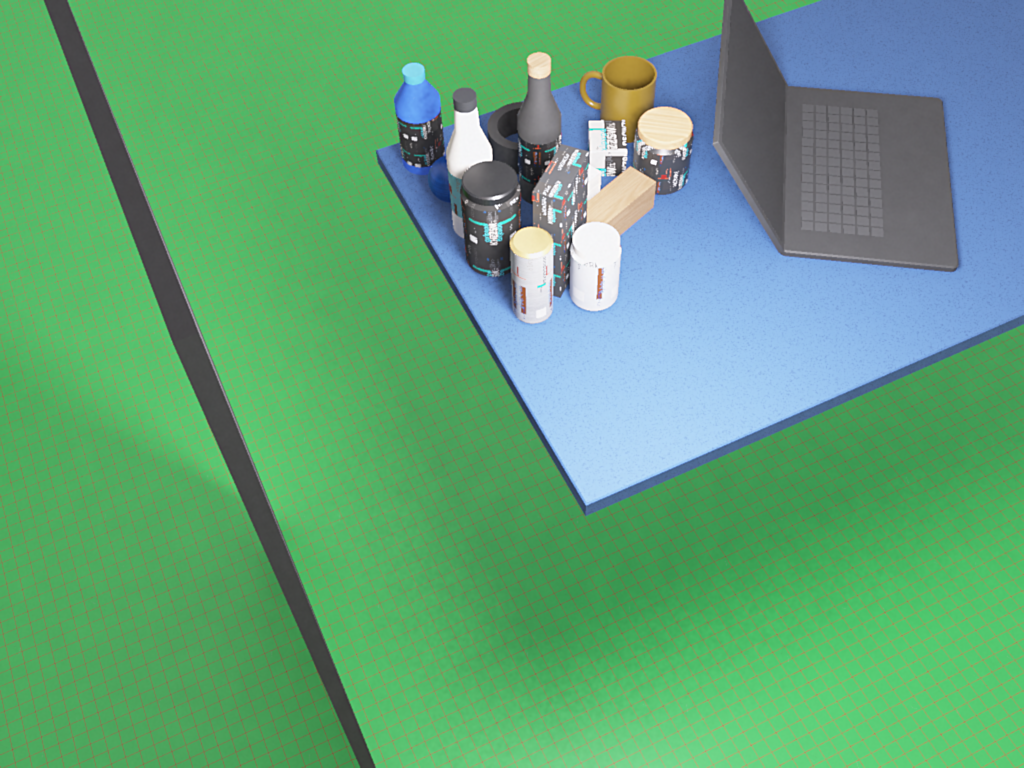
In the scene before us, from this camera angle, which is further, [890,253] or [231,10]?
[231,10]

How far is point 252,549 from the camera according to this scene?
2.289m

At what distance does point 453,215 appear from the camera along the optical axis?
155.8 centimetres

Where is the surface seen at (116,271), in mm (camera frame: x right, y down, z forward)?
(-969, -276, 2748)

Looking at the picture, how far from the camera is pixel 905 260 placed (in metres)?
1.513

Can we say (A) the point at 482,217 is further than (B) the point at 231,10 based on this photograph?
No

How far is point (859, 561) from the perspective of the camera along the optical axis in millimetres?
2236

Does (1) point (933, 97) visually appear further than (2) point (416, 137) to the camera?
Yes

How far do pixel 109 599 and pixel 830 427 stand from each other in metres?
1.538

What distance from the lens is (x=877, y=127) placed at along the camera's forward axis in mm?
1667

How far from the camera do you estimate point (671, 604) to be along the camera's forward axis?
2193 millimetres

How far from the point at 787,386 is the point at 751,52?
0.511m

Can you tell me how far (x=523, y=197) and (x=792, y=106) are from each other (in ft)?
1.459

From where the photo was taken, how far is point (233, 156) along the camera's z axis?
2978mm

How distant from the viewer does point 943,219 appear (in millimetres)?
1555

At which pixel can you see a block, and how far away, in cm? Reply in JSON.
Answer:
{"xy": [622, 201], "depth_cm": 153.9}

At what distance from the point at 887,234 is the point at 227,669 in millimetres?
1428

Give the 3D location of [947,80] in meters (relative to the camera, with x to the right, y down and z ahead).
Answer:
(0.677, -0.472, 1.744)
